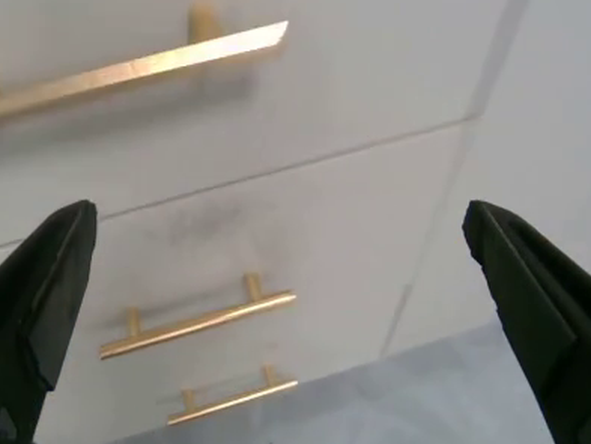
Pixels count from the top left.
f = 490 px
So which is further, the point at column 572, row 170 or the point at column 229, row 265?
point at column 572, row 170
Could you figure out which of the point at column 358, row 420 and the point at column 33, row 47 is farther away?
point at column 358, row 420
From where this photo was taken, how far away is the point at column 475, row 274 in m? Leave out the unit.
0.526
Is it the point at column 490, row 76 or the point at column 84, row 71 that's farther from the camera?
point at column 490, row 76
How much is the distance from the point at column 572, row 170 to the point at column 358, row 420 in m? Leave out the unit.
0.510
